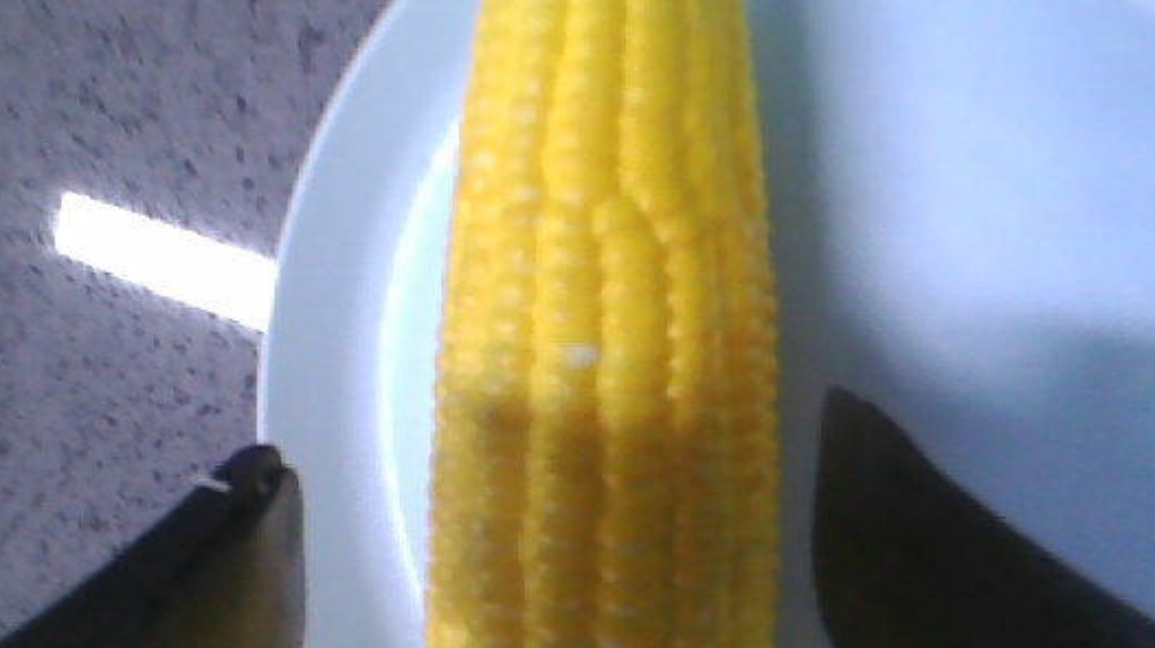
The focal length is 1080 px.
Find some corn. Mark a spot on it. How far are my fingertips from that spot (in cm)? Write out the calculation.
Where the fingertips would meet: pixel (570, 517), depth: about 11.7 cm
Corn: pixel (604, 460), depth: about 13.3 cm
Forward = object depth - fingertip depth = 13.3 - 11.7 = 1.6 cm
Right of the fingertips: about 0.5 cm
Down from the fingertips: about -0.3 cm
Distance = sqrt(forward^2 + right^2 + down^2) = sqrt(1.6^2 + 0.5^2 + (-0.3)^2) = 1.7 cm
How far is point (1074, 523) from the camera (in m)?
0.148
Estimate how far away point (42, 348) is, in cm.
27.1
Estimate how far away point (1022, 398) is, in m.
0.151
